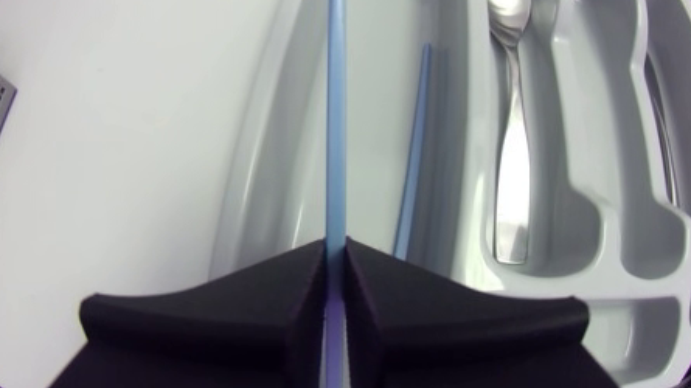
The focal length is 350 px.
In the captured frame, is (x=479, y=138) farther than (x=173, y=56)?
No

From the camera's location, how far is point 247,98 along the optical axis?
18.6cm

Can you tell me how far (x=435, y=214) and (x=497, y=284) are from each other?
0.045 m

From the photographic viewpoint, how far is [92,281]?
0.160m

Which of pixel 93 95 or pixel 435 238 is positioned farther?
pixel 93 95

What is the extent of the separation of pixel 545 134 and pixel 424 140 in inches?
2.77

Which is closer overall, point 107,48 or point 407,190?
point 407,190

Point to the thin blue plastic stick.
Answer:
(334, 78)

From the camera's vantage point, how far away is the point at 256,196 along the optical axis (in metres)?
0.128

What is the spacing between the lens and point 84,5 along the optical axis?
217mm

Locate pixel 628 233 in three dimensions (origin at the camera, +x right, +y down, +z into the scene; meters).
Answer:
(0.165, 0.029, 0.157)

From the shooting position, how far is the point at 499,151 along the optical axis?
173mm

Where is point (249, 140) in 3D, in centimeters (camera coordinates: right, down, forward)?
(-3.5, -1.9, 12.6)

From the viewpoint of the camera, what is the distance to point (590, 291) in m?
0.111

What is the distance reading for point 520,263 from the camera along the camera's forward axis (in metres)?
0.159

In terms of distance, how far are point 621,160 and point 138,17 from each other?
0.347 m

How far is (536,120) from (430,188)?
78 millimetres

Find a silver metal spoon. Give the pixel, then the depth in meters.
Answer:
(510, 78), 0.182 meters

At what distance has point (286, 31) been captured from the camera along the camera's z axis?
0.439ft
